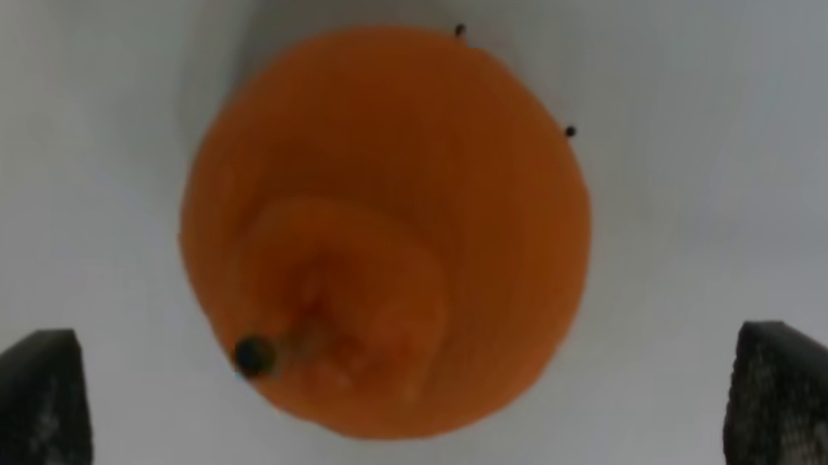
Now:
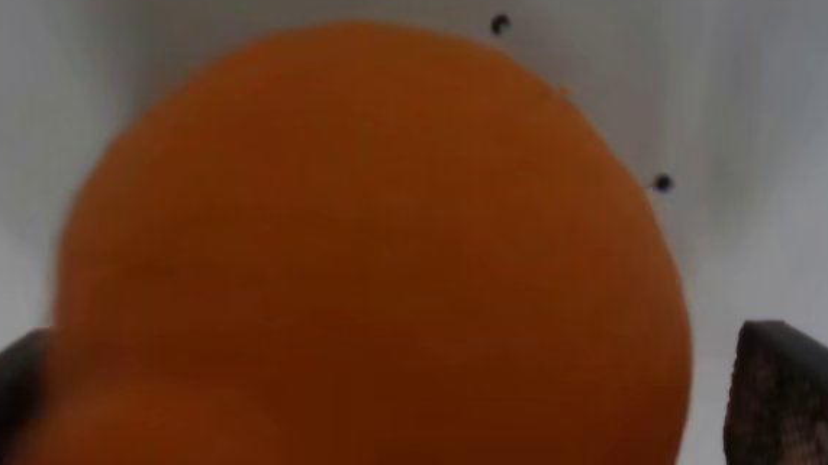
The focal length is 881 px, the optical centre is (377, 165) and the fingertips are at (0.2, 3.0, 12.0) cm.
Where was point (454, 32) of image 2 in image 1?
[430, 27]
